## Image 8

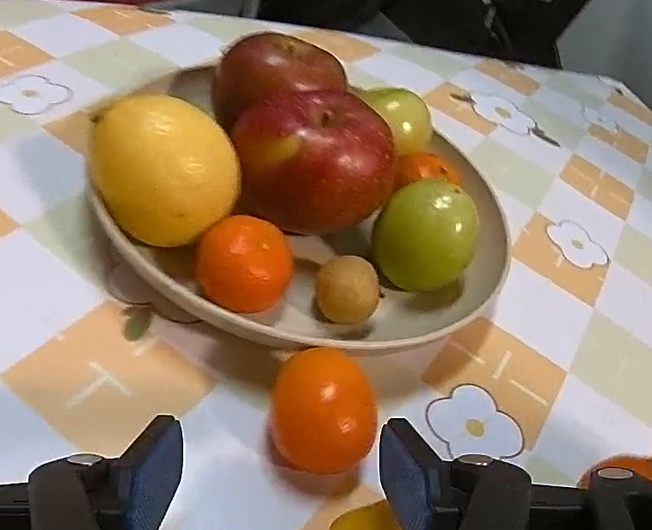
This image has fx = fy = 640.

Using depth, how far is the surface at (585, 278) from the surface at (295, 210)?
Approx. 17.8 centimeters.
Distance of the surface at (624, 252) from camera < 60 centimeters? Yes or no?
Yes.
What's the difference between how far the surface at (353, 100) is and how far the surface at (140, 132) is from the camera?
Approx. 4.2 centimeters.
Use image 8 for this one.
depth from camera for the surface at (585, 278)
Approx. 33.7 centimeters.
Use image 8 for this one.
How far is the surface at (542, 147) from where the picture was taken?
Approx. 43.7 centimeters.
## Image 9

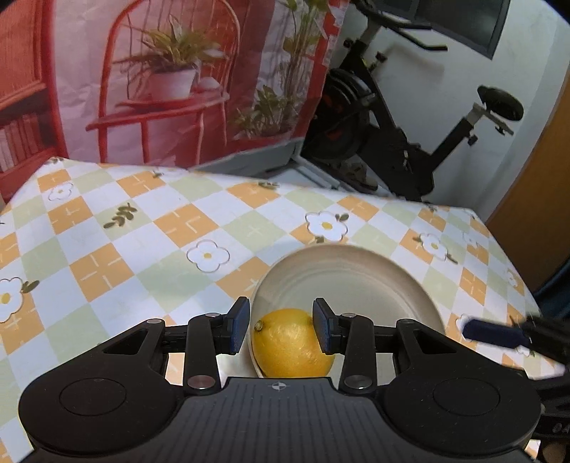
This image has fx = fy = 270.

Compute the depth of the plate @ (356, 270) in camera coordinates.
Approx. 27.5 centimeters.
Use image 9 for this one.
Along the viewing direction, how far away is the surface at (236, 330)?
Approx. 10.7 centimeters.
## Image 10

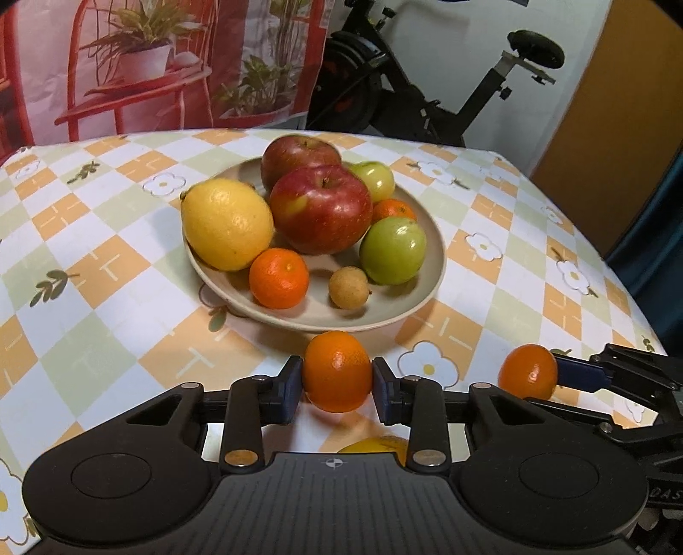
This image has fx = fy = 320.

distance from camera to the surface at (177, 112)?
Approx. 70.4 centimeters.
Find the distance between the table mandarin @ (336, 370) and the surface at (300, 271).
Approx. 7.4 centimeters.
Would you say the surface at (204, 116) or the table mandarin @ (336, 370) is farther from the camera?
The surface at (204, 116).
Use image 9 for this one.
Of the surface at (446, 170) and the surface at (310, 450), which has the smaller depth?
The surface at (310, 450).
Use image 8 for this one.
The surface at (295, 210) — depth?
Approx. 25.5 centimeters.
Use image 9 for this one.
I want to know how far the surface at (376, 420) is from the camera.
Approx. 4.6 centimeters.
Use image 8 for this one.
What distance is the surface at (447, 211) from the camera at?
Approx. 26.3 centimeters.
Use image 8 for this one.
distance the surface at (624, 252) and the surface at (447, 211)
Approx. 17.3 centimeters.
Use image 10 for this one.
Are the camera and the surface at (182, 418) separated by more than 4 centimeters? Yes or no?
Yes.
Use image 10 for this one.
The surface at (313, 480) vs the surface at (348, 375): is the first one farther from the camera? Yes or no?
No.
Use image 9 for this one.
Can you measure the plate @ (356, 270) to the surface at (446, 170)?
Approx. 124.7 centimeters.
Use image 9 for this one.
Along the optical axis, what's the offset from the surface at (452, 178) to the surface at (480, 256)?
Approx. -77.2 centimeters.
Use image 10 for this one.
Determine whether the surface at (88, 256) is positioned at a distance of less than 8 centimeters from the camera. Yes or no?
No.
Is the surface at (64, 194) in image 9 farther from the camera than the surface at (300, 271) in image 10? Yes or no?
Yes.
